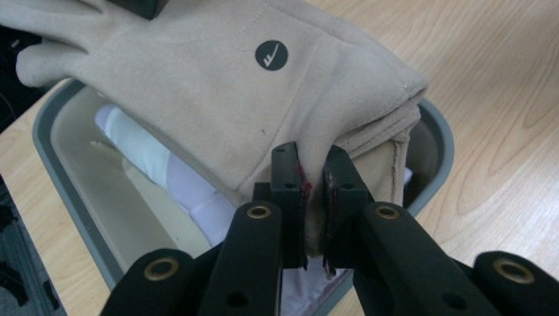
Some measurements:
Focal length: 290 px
In the real scene, the smooth round black badge at pixel [273, 55] and the beige glove at pixel [218, 99] are separated by 1.4 inches, point to point.
The distance of pixel [517, 289] from the bin at pixel [67, 191] is about 9.7 inches.
Looking through the camera, the beige glove at pixel [218, 99] is about 5.0 inches away.
The difference in camera distance, the grey-rimmed translucent tub at pixel [62, 119] minus the smooth round black badge at pixel [273, 55], is 4.7 inches.
From the lens, the bin at pixel [67, 191] is about 8.0 inches away.
The grey-rimmed translucent tub at pixel [62, 119] and pixel [463, 244] are 13.5 inches apart.
Pixel [377, 182] lies at a distance from pixel [195, 40] of about 4.3 inches.
